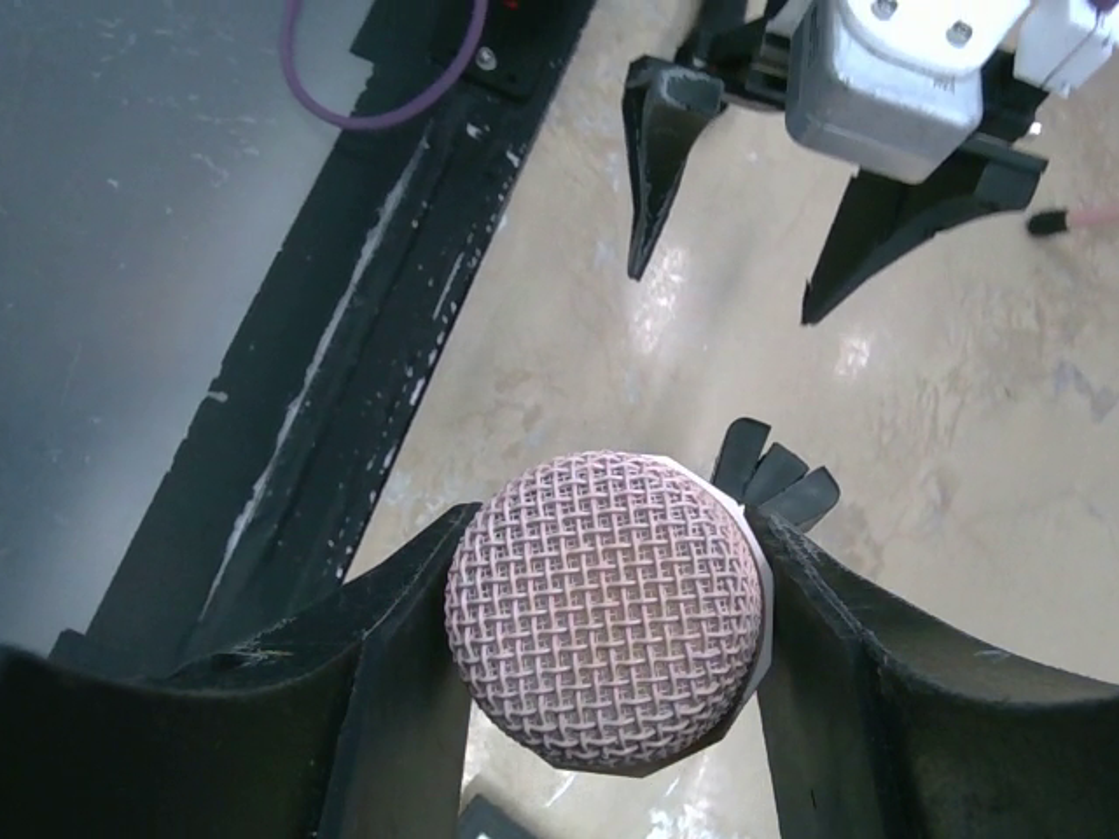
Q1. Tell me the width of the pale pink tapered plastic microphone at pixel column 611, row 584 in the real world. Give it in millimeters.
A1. 46 mm

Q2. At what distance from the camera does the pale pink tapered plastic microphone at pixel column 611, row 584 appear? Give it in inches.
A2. 4.2 in

